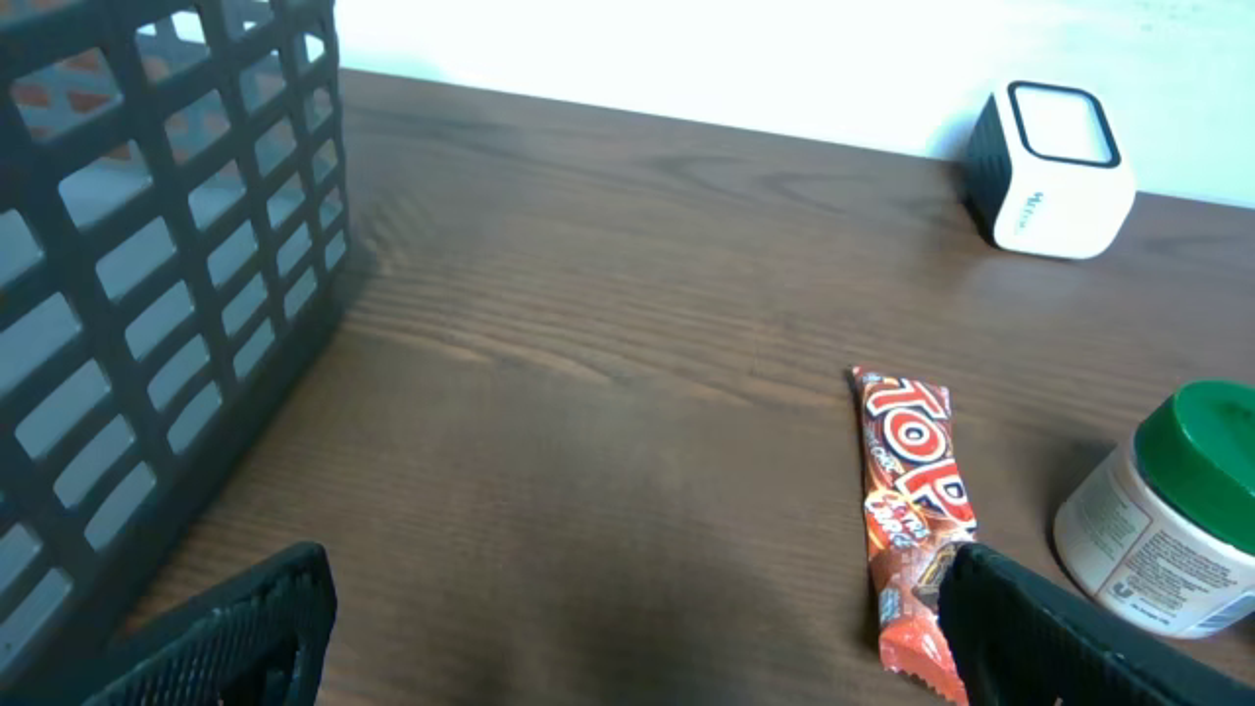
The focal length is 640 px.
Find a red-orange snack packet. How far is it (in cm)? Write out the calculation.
Position in the image: (916, 510)
Edges: (868, 539), (973, 529)
Span in pixels = sqrt((973 - 868)**2 + (539 - 529)**2) = 105 px
True span ~ 4.3 cm
Depth = focal length * true span / span in pixels = 640 * 4.3 / 105 = 26.2 cm
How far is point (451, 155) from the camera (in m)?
0.483
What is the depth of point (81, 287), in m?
0.154
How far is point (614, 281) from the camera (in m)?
0.387
